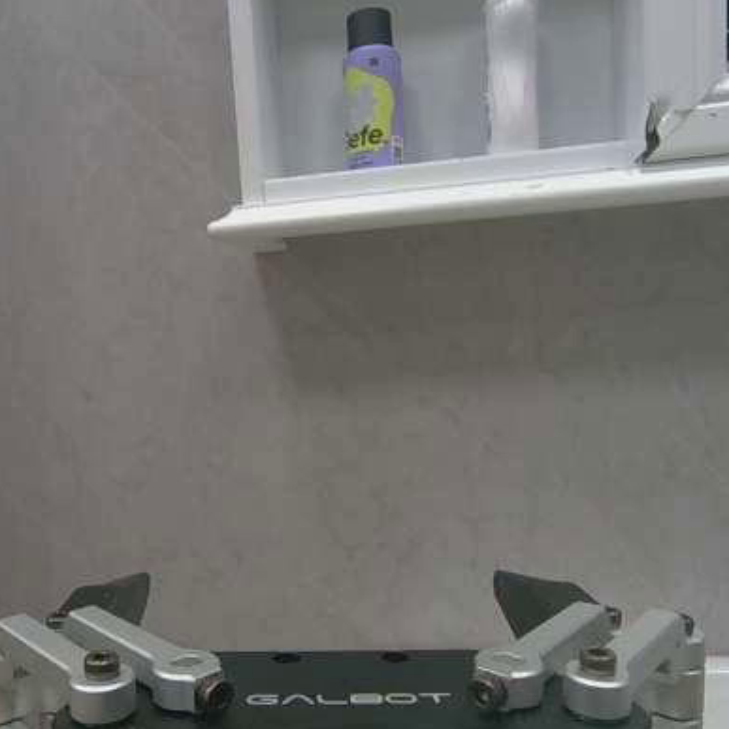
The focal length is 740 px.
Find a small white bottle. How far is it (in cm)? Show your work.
Position in the image: (511, 10)
Endpoints: (487, 53), (538, 53)
Apparent span = 538 - 487 = 51 px
True span ≈ 3.5 cm
Depth = focal length · true span / apparent span = 740 · 3.5 / 51 = 50.8 cm
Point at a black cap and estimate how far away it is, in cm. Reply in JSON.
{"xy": [368, 25], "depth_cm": 53.5}
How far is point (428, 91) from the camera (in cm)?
59.1
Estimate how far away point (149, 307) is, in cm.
66.6
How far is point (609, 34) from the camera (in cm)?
55.5
